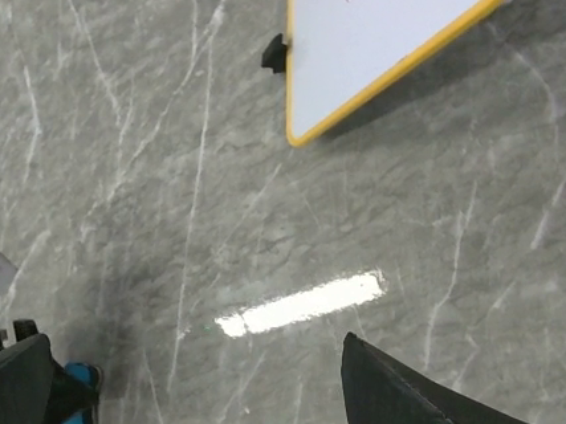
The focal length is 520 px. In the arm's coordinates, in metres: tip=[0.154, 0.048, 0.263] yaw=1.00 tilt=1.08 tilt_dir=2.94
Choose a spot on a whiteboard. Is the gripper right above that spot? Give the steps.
Whiteboard: at (362, 24)
Spot straight below the gripper: (421, 337)
Gap right in the picture ~ -0.006 m
Gap up in the picture ~ 0.191 m
Picture right, in the arm's axes = (cos(yaw), sin(yaw)) = (cos(1.00), sin(1.00)) = (0.540, 0.841)
Picture up, in the arm's axes = (-sin(yaw), cos(yaw)) = (-0.841, 0.540)
Move = gap right * picture right + gap up * picture up = -0.006 * (0.540, 0.841) + 0.191 * (-0.841, 0.540) = (-0.164, 0.098) m
Goal = tip + move = (0.154, 0.048) + (-0.164, 0.098) = (-0.010, 0.146) m
Length of the move = sqrt((-0.164)**2 + 0.098**2) = 0.191 m
Lined up (within 0.02 m)? 0.191 >= 0.02, so no
